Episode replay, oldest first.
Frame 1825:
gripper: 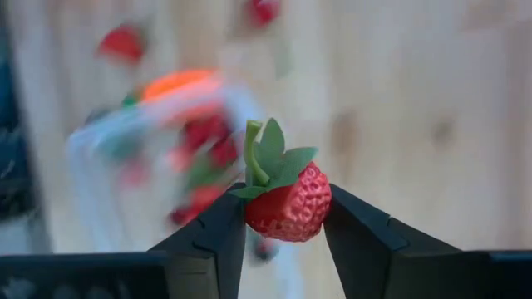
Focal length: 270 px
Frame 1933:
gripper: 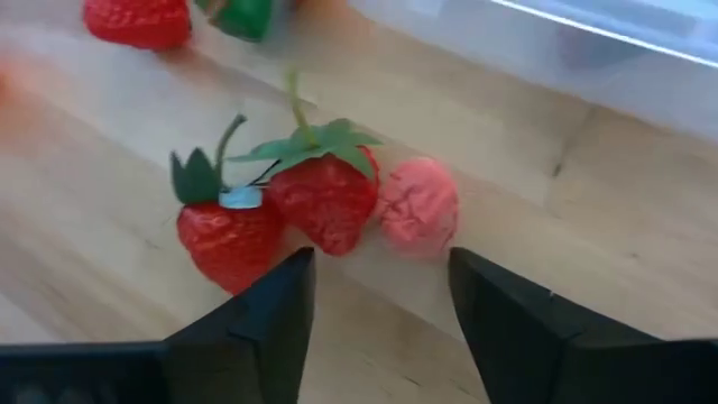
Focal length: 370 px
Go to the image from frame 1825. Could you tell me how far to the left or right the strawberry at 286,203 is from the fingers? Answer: left: 4 mm
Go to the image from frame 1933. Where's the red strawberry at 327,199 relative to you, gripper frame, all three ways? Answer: left: 19 mm; up: 22 mm; back: 2 mm
